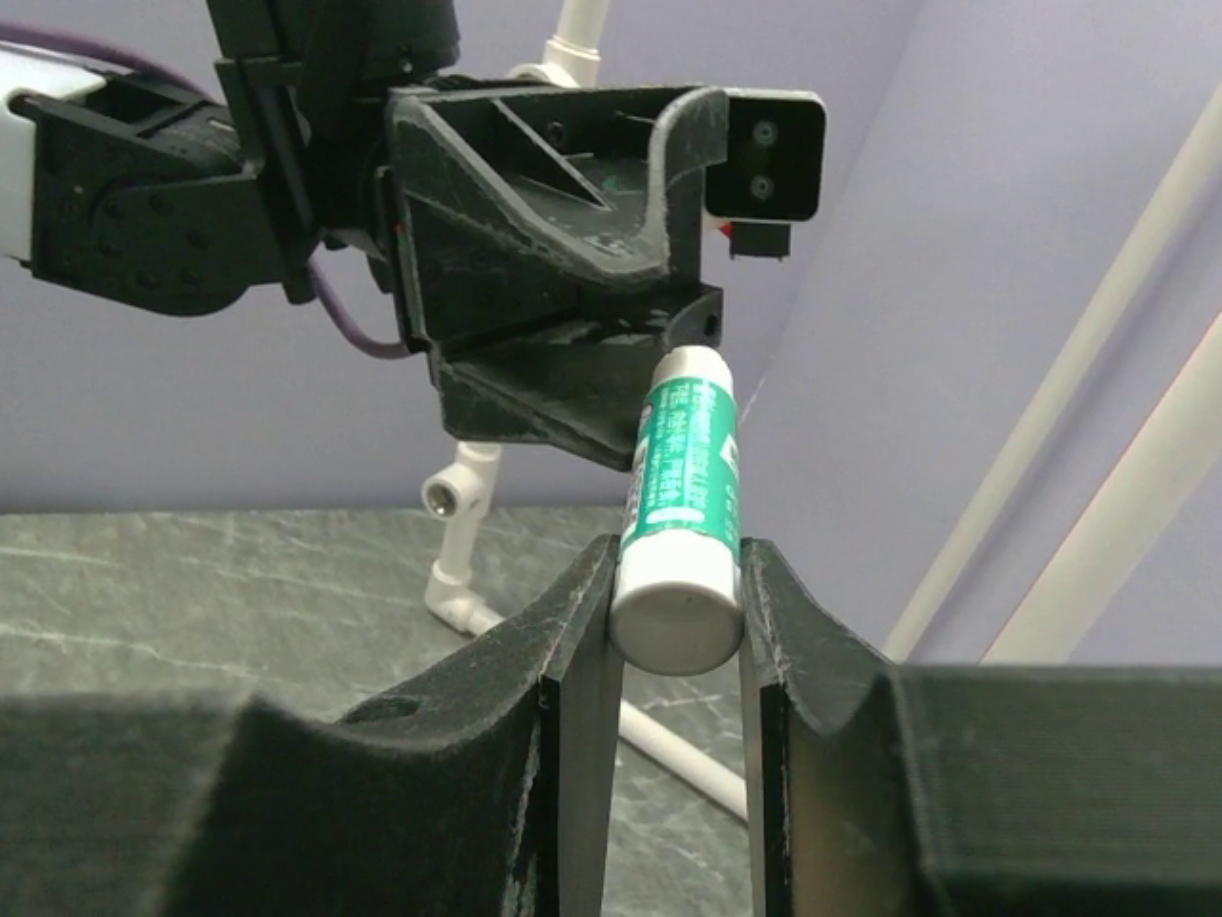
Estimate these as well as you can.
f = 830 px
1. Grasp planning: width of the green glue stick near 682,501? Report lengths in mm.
18 mm.
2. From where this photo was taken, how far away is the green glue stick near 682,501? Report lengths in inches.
5.2 in.
